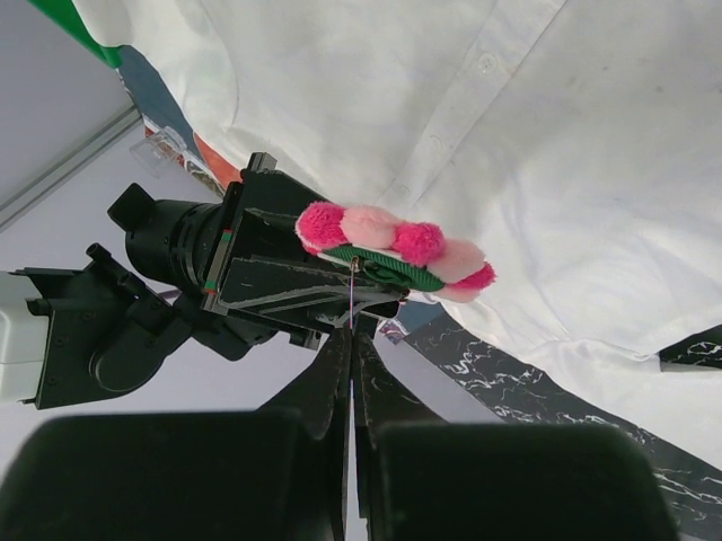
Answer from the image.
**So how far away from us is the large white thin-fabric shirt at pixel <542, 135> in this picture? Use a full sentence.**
From the viewpoint of this photo, the large white thin-fabric shirt at pixel <542, 135> is 25.9cm away.

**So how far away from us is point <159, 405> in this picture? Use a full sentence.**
From the viewpoint of this photo, point <159, 405> is 70.1cm away.

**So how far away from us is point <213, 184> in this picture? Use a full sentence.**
From the viewpoint of this photo, point <213, 184> is 79.3cm away.

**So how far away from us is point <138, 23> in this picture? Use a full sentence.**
From the viewpoint of this photo, point <138, 23> is 44.5cm away.

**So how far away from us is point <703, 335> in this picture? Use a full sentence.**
From the viewpoint of this photo, point <703, 335> is 30.2cm away.

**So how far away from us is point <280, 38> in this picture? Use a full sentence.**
From the viewpoint of this photo, point <280, 38> is 34.8cm away.

